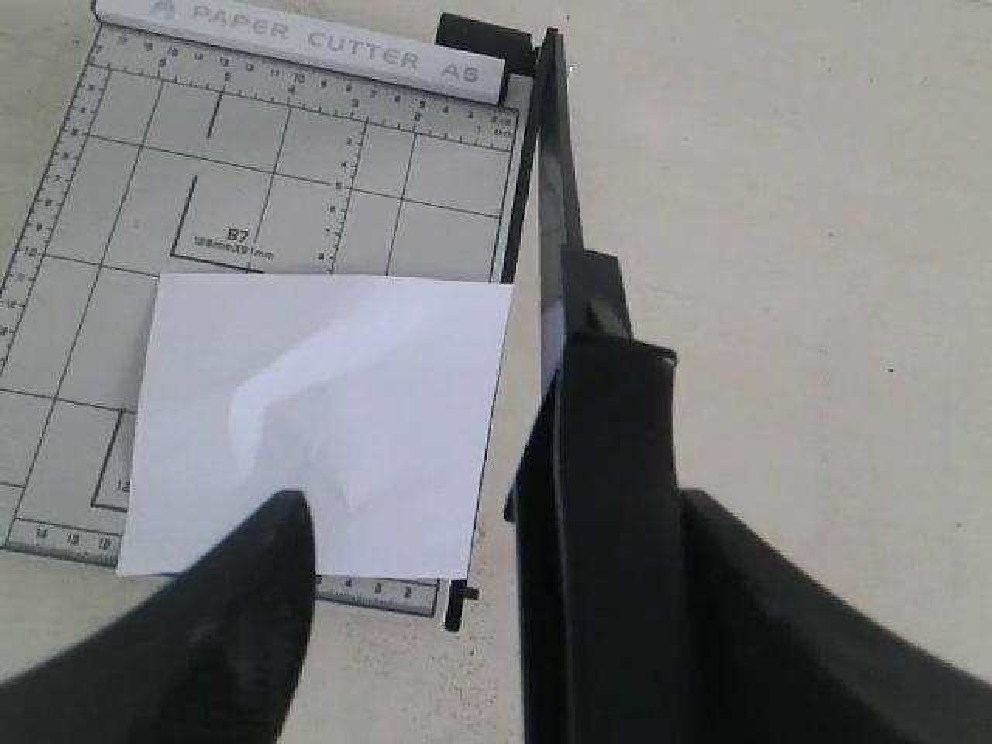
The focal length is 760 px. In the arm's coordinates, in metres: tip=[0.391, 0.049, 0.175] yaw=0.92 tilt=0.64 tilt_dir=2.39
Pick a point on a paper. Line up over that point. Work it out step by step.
Paper: pixel (343, 388)
Where the gripper would land: (447, 548)
Gap right in the image ≈ -0.039 m
Gap up in the image ≈ 0.055 m
Image right, in the arm's axes = (cos(yaw), sin(yaw)) = (cos(0.92), sin(0.92)) = (0.606, 0.796)
Image up, in the arm's axes = (-sin(yaw), cos(yaw)) = (-0.796, 0.606)
Move = gap right × image right + gap up × image up = -0.039 × (0.606, 0.796) + 0.055 × (-0.796, 0.606) = (-0.067, 0.002) m
Target = tip + move = (0.391, 0.049) + (-0.067, 0.002) = (0.324, 0.051) m
Length of the move = √((-0.067)² + 0.002²) = 0.067 m
Lined up before moving (within 0.02 m)? 0.067 ≥ 0.02, so no
